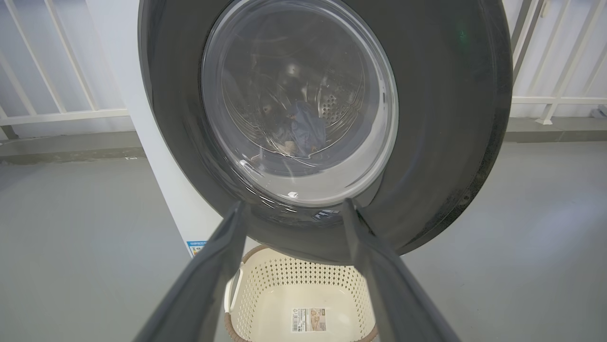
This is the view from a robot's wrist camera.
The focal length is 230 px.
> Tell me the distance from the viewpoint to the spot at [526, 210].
78.8 centimetres from the camera.
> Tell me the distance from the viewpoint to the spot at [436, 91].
21.0 centimetres from the camera.
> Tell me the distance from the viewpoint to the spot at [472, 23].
16.7 centimetres from the camera.
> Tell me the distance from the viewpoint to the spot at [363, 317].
47.2 centimetres from the camera.
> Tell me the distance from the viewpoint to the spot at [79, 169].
111.4 centimetres from the camera.
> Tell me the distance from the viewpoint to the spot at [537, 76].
112.0 centimetres from the camera.
